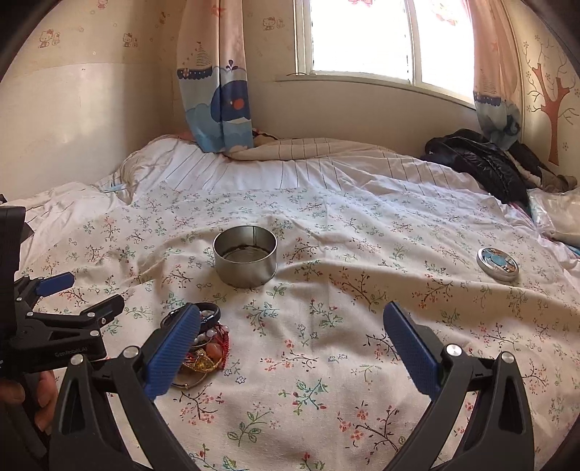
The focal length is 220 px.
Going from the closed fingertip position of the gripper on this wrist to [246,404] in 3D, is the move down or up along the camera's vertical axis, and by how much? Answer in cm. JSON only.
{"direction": "down", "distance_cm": 10.3}

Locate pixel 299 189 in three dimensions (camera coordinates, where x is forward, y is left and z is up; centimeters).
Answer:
(64.3, -2.2, 15.7)

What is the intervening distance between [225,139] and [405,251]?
0.928 m

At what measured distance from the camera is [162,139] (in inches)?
31.76

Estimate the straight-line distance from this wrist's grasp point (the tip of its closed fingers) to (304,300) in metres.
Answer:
0.165

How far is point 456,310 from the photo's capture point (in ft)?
0.747

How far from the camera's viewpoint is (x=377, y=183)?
64.9 centimetres

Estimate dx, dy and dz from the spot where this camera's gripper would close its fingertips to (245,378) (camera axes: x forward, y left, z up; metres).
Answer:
(0.055, 0.045, -0.093)

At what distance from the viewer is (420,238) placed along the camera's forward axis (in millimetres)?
369

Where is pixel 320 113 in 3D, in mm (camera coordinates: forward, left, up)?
(1001, -151, 668)

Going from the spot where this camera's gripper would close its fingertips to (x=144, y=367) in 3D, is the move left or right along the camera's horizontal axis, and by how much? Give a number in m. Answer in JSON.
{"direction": "left", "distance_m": 0.054}

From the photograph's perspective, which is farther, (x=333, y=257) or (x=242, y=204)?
(x=242, y=204)

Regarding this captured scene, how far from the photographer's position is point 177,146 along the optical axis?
82.0cm

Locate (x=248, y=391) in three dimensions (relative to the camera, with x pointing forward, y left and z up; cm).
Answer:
(16.7, 3.9, -13.4)

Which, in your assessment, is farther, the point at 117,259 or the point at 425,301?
the point at 117,259

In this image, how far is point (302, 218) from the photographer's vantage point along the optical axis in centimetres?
46.7

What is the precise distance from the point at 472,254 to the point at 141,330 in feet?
1.856

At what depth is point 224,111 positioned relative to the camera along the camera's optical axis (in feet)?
2.921

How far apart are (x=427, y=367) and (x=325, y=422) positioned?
0.128 metres

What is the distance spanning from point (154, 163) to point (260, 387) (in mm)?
853

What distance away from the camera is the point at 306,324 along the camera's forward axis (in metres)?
0.258

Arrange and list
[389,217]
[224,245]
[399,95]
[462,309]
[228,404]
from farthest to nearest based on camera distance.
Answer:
[399,95], [389,217], [224,245], [462,309], [228,404]

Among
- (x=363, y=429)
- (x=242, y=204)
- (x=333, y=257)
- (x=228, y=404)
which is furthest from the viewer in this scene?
(x=242, y=204)

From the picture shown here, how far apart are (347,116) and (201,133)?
0.723 m

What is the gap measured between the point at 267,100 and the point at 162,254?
101.3 centimetres

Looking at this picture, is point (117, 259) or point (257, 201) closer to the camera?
point (117, 259)

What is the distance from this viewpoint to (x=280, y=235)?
40.5cm
